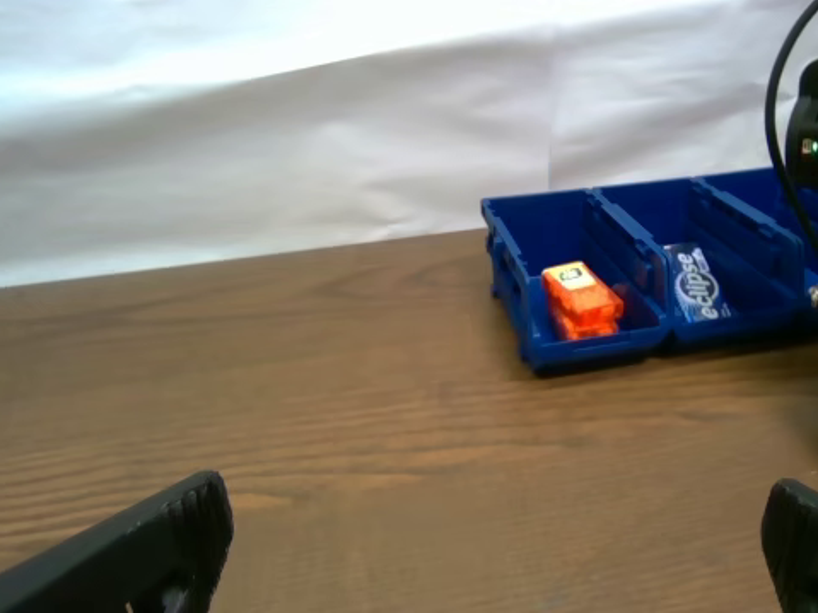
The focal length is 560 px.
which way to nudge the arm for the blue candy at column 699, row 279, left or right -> right
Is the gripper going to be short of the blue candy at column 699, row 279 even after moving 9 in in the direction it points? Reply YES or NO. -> YES
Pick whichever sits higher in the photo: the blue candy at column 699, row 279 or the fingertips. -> the blue candy at column 699, row 279
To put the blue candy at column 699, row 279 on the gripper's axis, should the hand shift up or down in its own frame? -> down
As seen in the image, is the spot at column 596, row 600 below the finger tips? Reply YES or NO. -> YES
